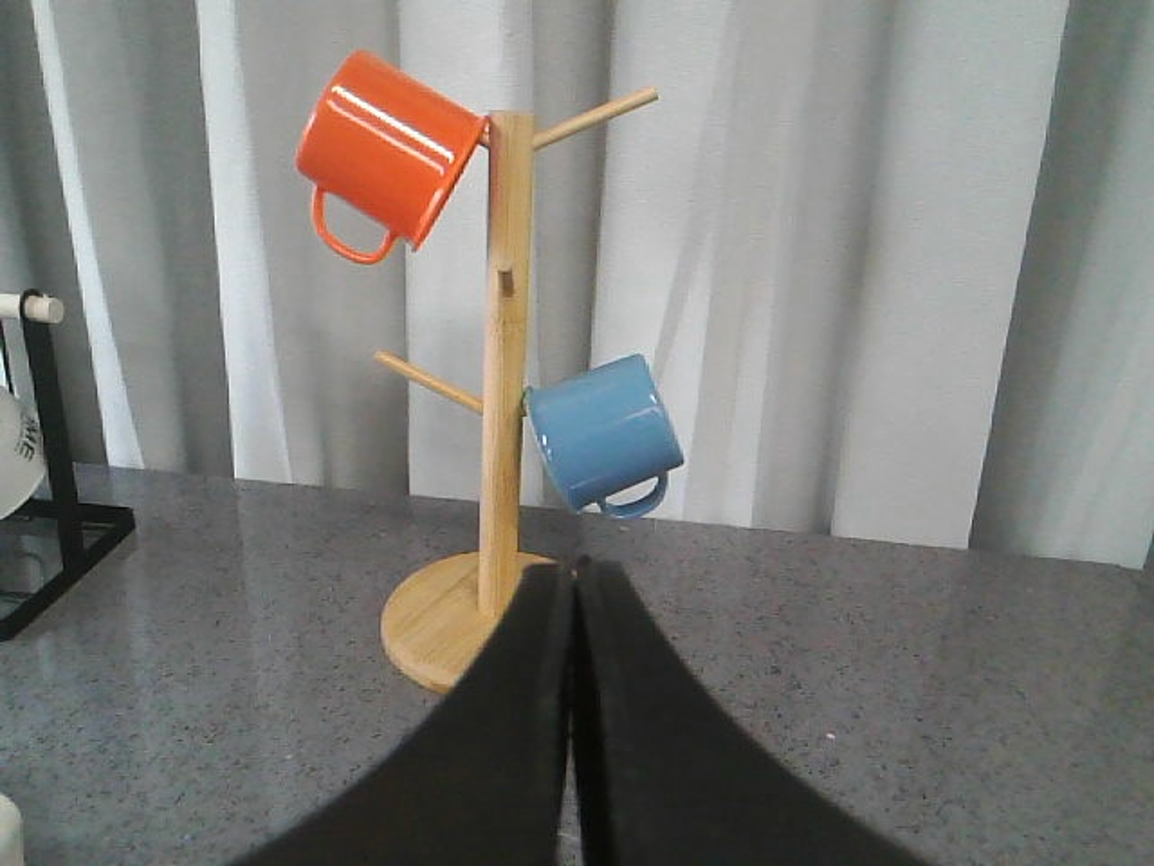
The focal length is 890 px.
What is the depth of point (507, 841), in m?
0.061
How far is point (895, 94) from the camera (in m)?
0.538
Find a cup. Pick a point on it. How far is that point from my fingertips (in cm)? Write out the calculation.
Where the fingertips would meet: at (594, 655), depth ≈ 11.7 cm
Cup: at (386, 145), depth ≈ 41.2 cm
Ahead = object depth - fingertip depth = 41.2 - 11.7 = 29.5 cm
Right of the fingertips ≈ -8.8 cm
Down from the fingertips ≈ -15.5 cm
Distance = √(ahead² + right² + down²) = √(29.5² + (-8.8)² + (-15.5)²) = 34.5 cm
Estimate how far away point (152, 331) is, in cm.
67.1
